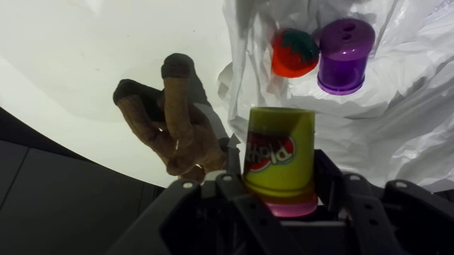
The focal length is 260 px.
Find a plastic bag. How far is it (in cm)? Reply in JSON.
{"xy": [383, 148], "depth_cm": 29.9}
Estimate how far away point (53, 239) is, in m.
1.78
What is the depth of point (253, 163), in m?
0.14
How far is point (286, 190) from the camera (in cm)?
13.3
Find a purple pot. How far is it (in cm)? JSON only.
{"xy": [342, 72], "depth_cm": 25.2}
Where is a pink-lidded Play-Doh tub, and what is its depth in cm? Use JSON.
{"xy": [280, 156], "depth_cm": 13.4}
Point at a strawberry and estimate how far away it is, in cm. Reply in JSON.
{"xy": [295, 54], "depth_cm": 23.9}
